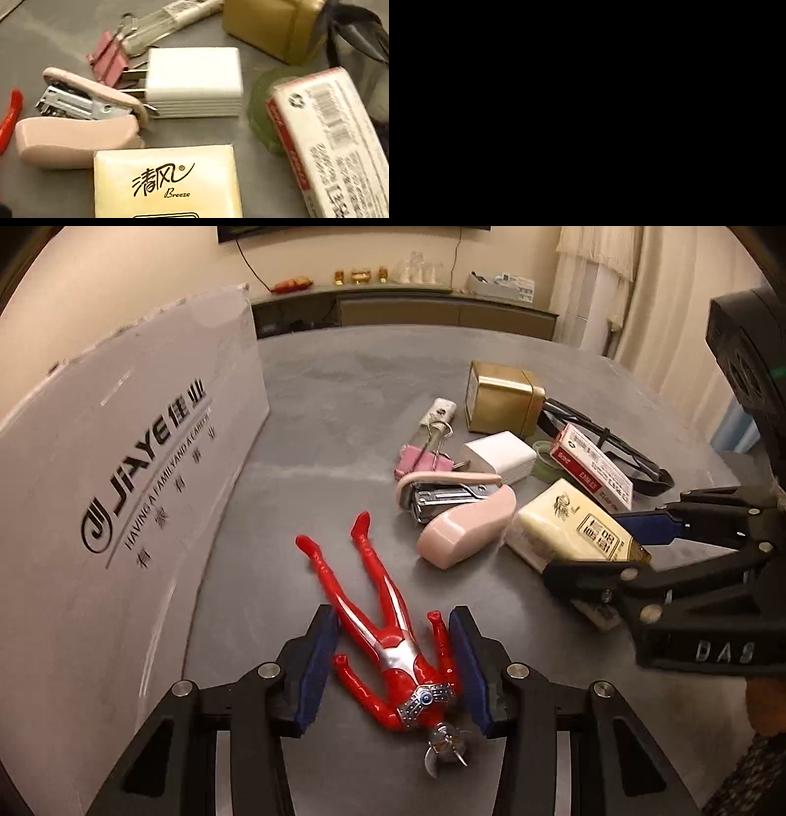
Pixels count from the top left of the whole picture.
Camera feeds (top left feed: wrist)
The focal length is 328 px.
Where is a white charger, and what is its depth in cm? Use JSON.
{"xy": [195, 83], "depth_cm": 12.9}
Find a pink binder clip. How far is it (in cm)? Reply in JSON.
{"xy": [111, 59], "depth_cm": 15.3}
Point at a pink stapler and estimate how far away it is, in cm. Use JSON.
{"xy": [79, 127], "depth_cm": 12.5}
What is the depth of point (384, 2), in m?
0.174
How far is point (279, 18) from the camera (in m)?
0.129
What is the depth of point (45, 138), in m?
0.121
